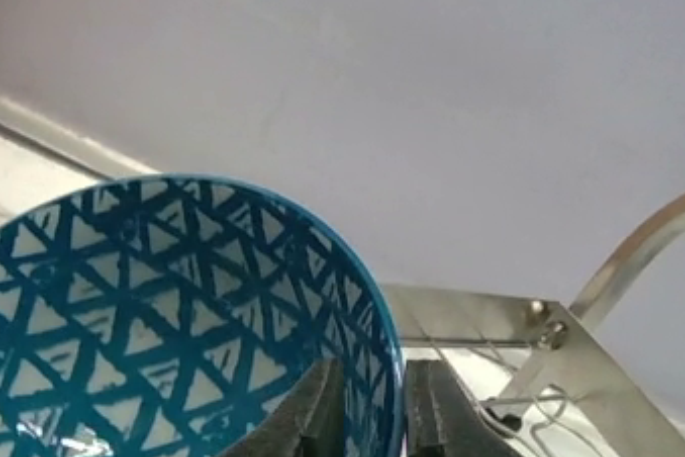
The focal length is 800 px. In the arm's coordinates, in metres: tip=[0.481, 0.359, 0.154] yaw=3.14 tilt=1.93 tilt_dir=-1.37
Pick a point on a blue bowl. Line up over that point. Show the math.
Blue bowl: pixel (118, 334)
Spot straight below the gripper: (373, 373)
Gap right in the picture ≈ -0.047 m
Gap up in the picture ≈ 0.040 m
Picture right, in the arm's axes = (cos(yaw), sin(yaw)) = (cos(3.14), sin(3.14)) = (-1.000, 0.002)
Picture up, in the arm's axes = (-sin(yaw), cos(yaw)) = (-0.002, -1.000)
Move = gap right · picture right + gap up · picture up = -0.047 · (-1.000, 0.002) + 0.040 · (-0.002, -1.000) = (0.047, -0.040) m
New position = tip + move = (0.481, 0.359) + (0.047, -0.040) = (0.528, 0.319) m
Length of the move = √(0.047² + (-0.040)²) = 0.062 m
Lined up already (within 0.02 m)? 0.062 ≥ 0.02, so no
